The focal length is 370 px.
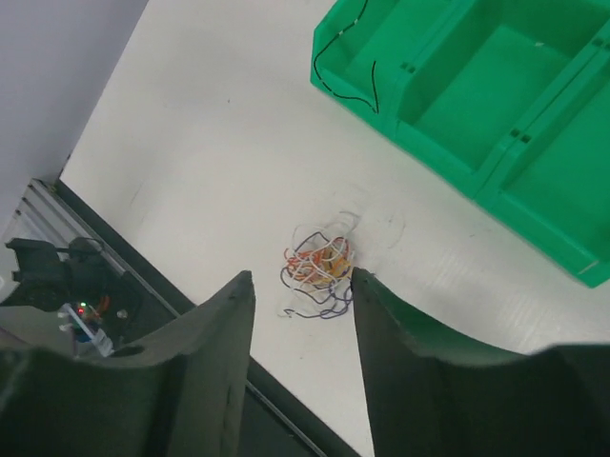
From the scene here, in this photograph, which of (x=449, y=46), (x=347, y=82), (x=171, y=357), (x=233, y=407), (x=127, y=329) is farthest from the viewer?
(x=127, y=329)

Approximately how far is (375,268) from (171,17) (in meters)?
0.555

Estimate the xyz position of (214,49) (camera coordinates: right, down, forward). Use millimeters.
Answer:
(-142, -285, 573)

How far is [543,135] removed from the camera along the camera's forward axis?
0.308 metres

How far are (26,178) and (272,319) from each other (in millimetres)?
619

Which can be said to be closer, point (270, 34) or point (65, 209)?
point (270, 34)

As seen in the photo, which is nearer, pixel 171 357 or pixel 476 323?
pixel 171 357

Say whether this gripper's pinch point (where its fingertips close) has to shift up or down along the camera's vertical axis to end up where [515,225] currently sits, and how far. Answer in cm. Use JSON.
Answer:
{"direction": "up", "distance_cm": 2.5}

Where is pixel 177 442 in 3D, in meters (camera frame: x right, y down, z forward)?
(-0.023, 0.038, 0.067)

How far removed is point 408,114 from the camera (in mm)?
388

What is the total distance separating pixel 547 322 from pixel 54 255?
1.967ft

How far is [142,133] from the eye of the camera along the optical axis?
2.026ft

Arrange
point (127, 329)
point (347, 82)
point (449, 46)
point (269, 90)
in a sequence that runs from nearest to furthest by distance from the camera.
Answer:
point (449, 46) < point (347, 82) < point (269, 90) < point (127, 329)

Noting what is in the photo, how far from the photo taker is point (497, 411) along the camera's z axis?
0.046 m

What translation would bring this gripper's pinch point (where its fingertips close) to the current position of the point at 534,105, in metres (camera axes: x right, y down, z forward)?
(0.188, -0.122, 0.151)

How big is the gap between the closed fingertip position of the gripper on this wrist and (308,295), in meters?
0.302

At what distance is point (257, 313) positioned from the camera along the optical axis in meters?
0.472

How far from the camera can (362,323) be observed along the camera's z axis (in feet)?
0.413

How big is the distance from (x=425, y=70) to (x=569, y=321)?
0.874ft

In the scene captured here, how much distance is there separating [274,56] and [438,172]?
296mm

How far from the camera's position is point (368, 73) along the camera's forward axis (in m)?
0.449

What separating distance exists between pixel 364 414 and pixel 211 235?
302 mm

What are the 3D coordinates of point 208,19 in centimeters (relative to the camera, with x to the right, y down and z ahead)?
(-15.7, -34.2, 58.9)

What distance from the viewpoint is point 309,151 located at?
474 millimetres

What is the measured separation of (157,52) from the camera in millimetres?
631

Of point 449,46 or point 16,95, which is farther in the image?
point 16,95

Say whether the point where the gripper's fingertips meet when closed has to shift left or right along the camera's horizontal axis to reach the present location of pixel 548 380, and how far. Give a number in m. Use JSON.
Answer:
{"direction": "right", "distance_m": 0.025}
